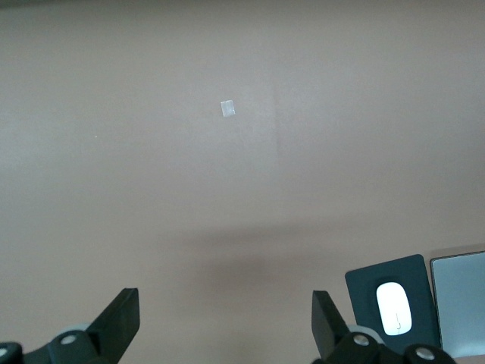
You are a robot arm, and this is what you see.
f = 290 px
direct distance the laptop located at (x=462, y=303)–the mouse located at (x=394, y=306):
142mm
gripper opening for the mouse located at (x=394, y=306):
58mm
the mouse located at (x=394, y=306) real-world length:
111mm
